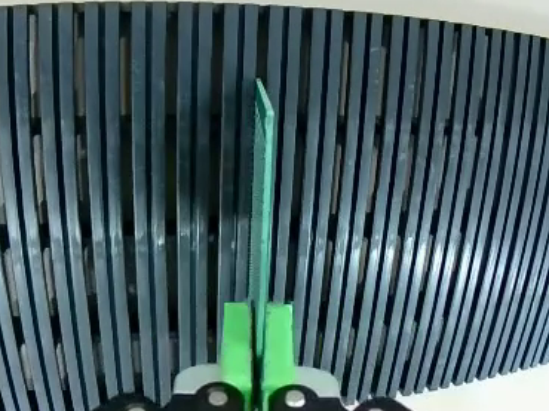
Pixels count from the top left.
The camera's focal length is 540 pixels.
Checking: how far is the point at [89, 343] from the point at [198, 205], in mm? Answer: 74 millimeters
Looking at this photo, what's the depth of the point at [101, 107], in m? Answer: 0.176 meters
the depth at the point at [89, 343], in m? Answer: 0.202 meters
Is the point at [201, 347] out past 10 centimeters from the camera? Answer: yes
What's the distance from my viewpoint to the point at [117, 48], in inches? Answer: 6.6 inches
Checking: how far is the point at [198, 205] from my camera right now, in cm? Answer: 19.4 centimeters
